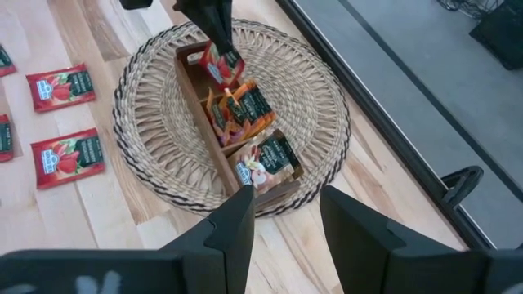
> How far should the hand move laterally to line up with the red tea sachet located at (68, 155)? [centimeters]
25.9 left
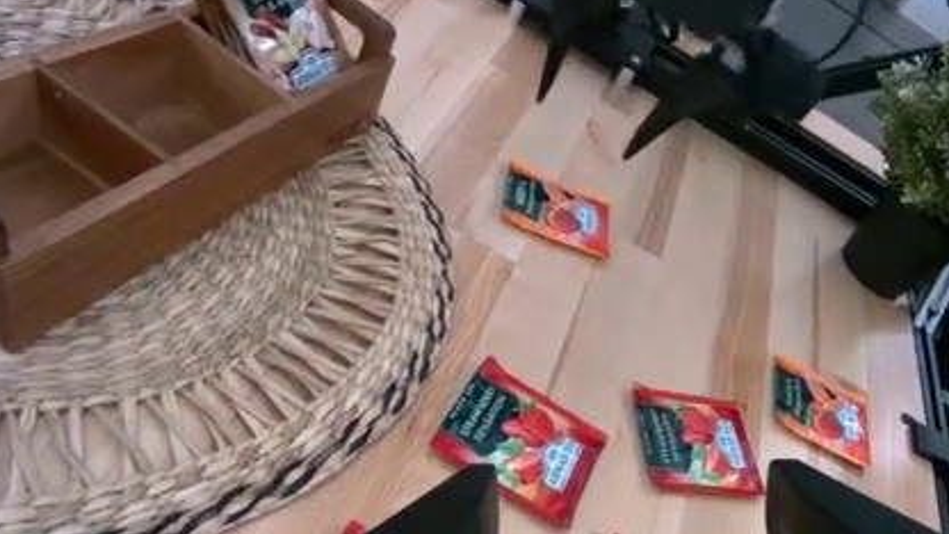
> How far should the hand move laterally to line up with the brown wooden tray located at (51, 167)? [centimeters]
23.4 left
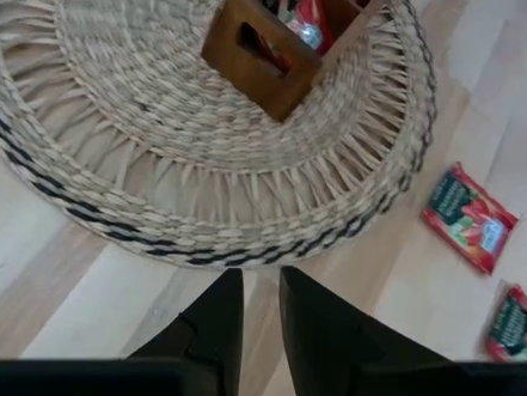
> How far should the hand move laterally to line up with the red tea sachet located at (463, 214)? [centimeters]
17.9 right
